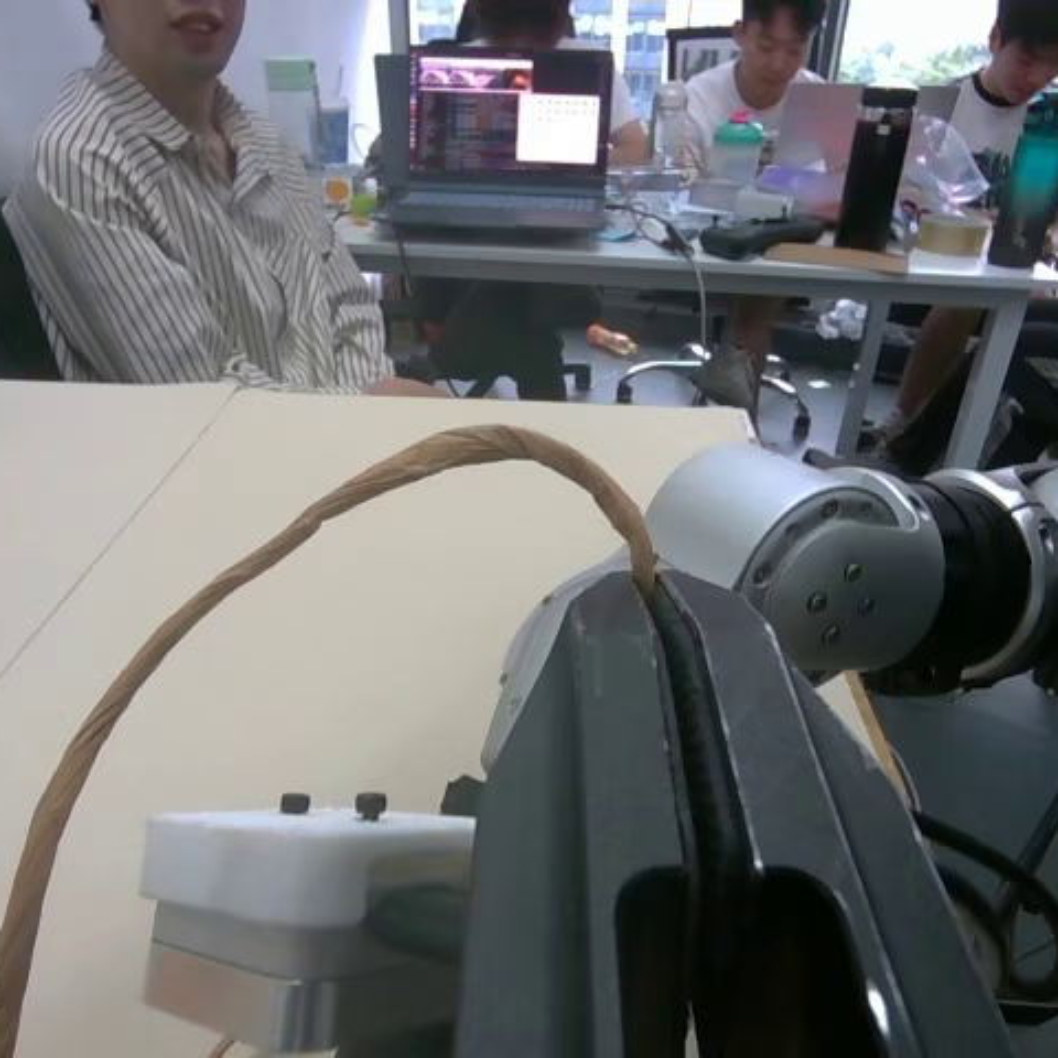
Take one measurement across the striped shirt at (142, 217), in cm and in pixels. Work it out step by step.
Actual span ≈ 32.4 cm
Endpoints: (5, 212), (329, 225)
Apparent span = √((329 − 5)² + (225 − 212)²) = 324 px
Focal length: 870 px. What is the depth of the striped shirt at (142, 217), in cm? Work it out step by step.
Distance from the camera = focal length × actual span ÷ apparent span = 870 × 32.4 ÷ 324 = 87.0 cm
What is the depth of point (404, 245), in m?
1.087
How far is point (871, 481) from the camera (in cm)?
23.9
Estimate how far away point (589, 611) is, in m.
0.082
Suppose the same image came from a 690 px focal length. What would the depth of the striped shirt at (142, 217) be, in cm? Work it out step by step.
Distance from the camera = focal length × actual span ÷ apparent span = 690 × 32.4 ÷ 324 = 69.0 cm
